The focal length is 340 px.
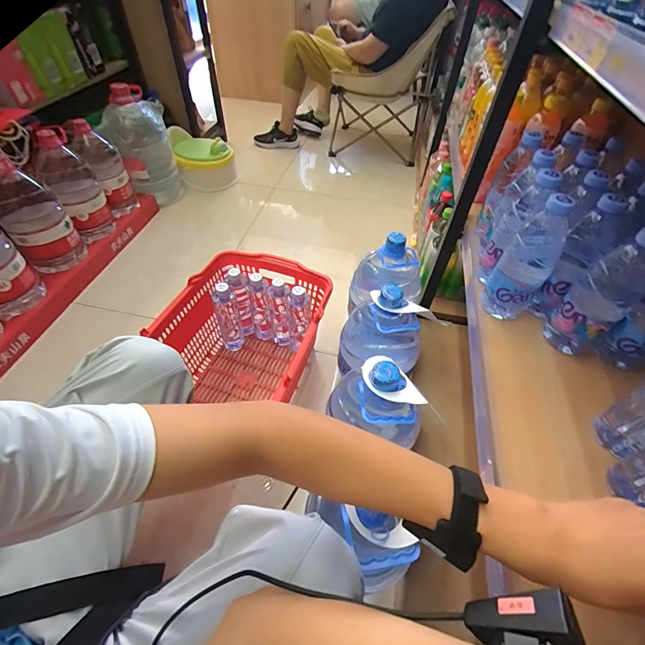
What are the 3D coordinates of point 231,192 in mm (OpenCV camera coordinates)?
(-416, -599, 1573)

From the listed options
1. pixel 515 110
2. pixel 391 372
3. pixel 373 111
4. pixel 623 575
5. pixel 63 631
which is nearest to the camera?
pixel 623 575

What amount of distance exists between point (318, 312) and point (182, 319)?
1.089 feet

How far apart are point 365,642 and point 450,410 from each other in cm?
58.8

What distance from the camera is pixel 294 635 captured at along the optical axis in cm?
25.8

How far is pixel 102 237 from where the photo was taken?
113.5 cm

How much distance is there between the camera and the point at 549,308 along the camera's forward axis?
537mm

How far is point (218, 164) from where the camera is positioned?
58.27 inches

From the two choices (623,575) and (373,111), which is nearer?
(623,575)

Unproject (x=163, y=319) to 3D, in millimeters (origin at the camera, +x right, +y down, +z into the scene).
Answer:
(-346, -7, 747)

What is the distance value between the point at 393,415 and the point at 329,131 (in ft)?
6.132

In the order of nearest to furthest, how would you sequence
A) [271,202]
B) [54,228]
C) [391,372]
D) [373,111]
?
[391,372], [54,228], [271,202], [373,111]

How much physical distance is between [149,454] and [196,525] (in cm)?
61.4

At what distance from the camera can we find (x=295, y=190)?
1.634 meters

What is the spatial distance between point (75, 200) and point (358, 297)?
0.872 meters

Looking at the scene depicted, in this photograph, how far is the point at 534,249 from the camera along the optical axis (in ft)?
1.576

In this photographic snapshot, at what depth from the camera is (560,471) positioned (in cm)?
40.4

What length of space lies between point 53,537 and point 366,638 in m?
0.400

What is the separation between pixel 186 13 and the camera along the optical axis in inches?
64.53

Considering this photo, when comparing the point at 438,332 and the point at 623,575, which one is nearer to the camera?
the point at 623,575

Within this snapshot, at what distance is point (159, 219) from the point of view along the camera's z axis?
1253mm

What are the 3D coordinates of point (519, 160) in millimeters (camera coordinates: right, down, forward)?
(333, -274, 579)

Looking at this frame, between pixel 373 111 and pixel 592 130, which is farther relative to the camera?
pixel 373 111
